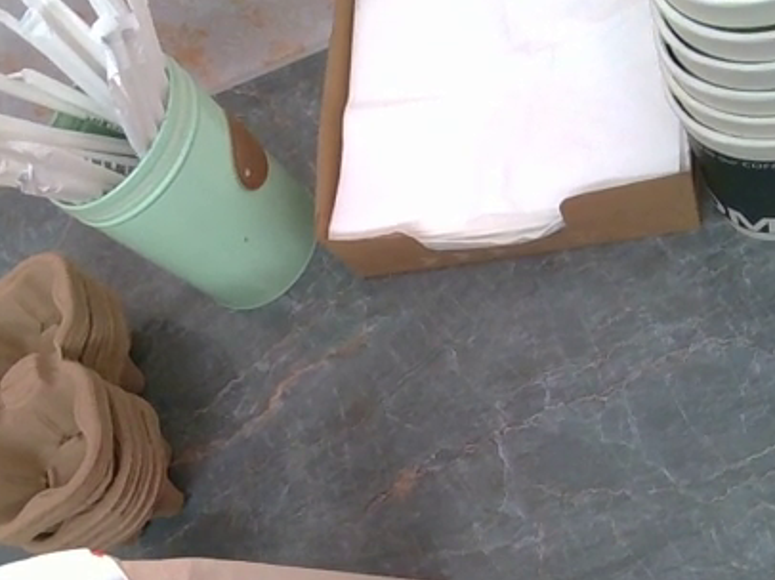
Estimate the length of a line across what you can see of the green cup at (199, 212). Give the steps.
Real size ~ 9.8 cm
Edge pixels: (158, 265), (255, 142)
Size in the image = sqrt((255 - 158)**2 + (265 - 142)**2) = 157 px
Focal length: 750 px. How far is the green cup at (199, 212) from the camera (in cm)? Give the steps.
Distance = focal length * real size / size in the image = 750 * 9.8 / 157 = 46.8 cm
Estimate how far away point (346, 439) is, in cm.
46.9
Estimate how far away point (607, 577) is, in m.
0.370
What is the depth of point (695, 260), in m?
0.388
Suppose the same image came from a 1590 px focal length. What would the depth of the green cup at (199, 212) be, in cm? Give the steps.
Distance = focal length * real size / size in the image = 1590 * 9.8 / 157 = 99.2 cm
